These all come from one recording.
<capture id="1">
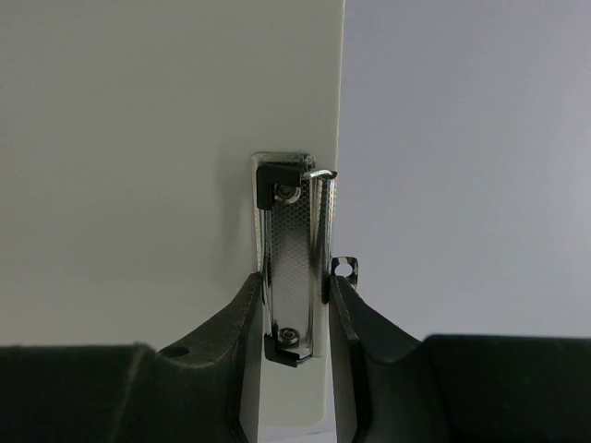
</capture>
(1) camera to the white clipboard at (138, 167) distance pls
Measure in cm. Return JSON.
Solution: {"value_cm": 14.0}
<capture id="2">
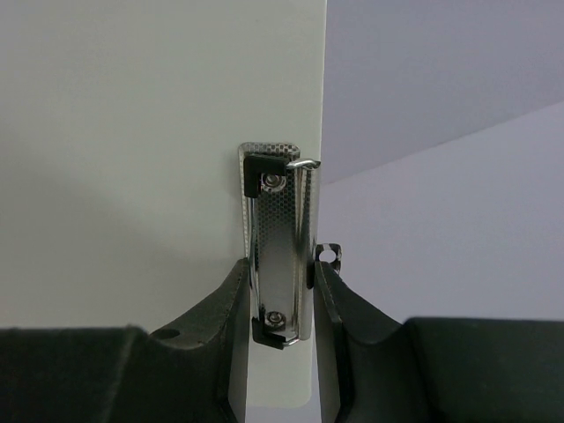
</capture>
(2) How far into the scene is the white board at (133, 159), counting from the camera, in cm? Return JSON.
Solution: {"value_cm": 14.6}
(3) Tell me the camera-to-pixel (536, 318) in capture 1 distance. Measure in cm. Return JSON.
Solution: {"value_cm": 45.6}
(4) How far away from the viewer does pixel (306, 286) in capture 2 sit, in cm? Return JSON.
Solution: {"value_cm": 14.8}
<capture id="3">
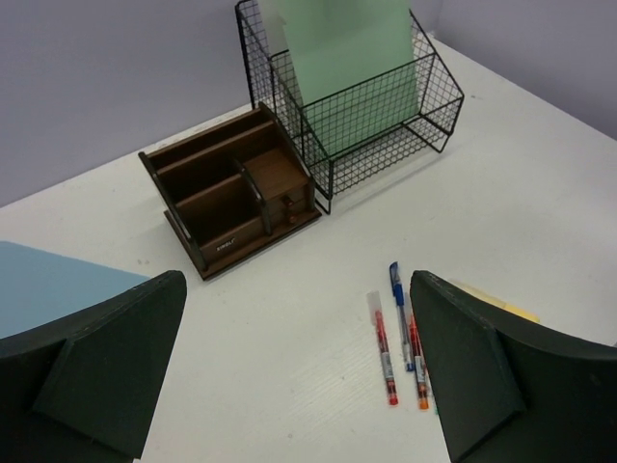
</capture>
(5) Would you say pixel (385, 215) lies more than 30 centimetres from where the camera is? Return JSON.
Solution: {"value": true}
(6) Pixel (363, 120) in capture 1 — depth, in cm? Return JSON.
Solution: {"value_cm": 37.0}
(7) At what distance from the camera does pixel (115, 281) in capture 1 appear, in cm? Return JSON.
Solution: {"value_cm": 16.0}
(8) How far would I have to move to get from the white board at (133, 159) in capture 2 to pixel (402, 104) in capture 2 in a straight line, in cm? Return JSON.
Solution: {"value_cm": 42.9}
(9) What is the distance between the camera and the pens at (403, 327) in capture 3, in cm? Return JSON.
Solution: {"value_cm": 47.8}
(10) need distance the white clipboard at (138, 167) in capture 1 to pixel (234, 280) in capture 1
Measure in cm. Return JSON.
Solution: {"value_cm": 6.0}
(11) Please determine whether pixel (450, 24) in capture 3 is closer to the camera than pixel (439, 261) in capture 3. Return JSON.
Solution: {"value": false}
